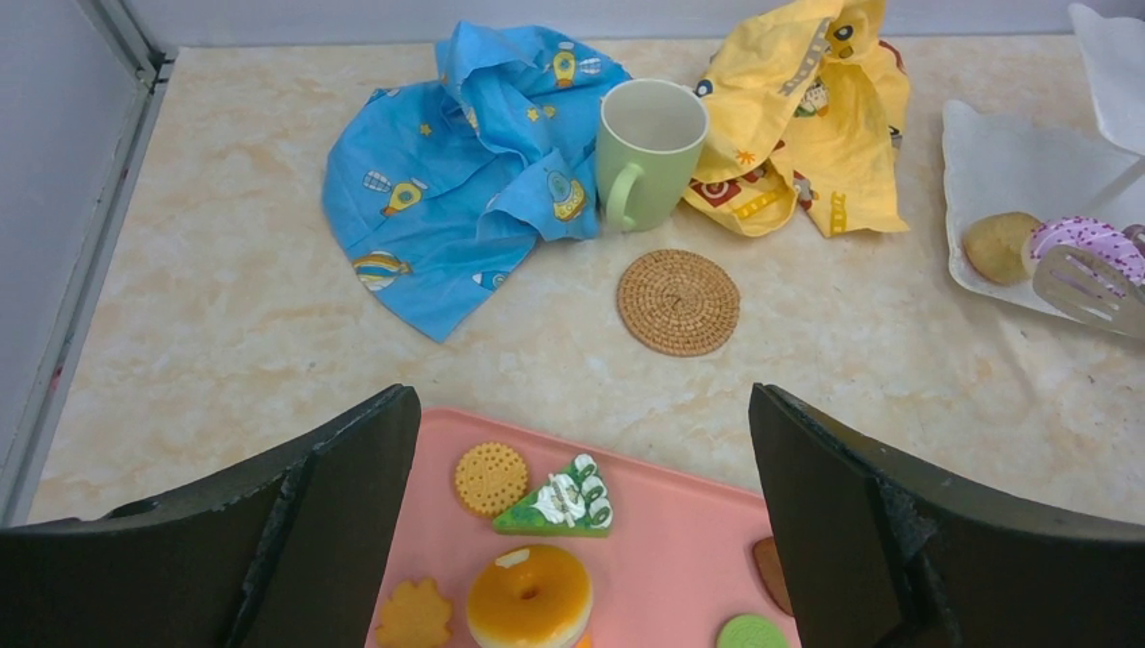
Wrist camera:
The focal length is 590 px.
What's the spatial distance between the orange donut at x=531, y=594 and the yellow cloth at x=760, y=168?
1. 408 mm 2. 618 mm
1
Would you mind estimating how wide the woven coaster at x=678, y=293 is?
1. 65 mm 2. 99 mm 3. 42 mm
2
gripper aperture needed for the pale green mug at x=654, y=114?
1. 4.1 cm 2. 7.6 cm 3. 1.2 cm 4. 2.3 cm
2
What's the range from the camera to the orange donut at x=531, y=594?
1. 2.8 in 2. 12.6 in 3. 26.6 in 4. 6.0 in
2
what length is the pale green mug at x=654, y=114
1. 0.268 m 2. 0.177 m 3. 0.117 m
3
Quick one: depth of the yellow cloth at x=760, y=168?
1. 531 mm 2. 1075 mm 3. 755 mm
1
